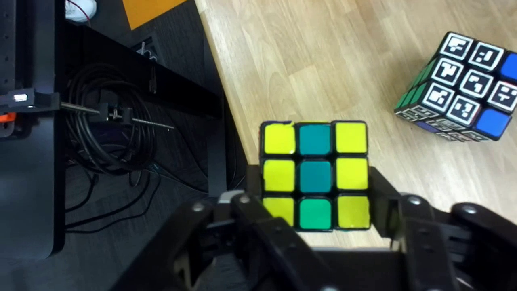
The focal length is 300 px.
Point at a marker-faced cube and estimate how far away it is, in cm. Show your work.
Location: (465, 85)
Edge pixels: (441, 136), (486, 43)
Apparent size = sqrt((486 - 441)^2 + (136 - 43)^2) = 103 px
Actual size: about 7.0 cm
Distance from the camera = focal length * actual size / apparent size = 300 * 7.0 / 103 = 20.4 cm
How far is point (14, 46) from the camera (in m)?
0.328
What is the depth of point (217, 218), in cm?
11.8
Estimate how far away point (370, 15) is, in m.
0.264
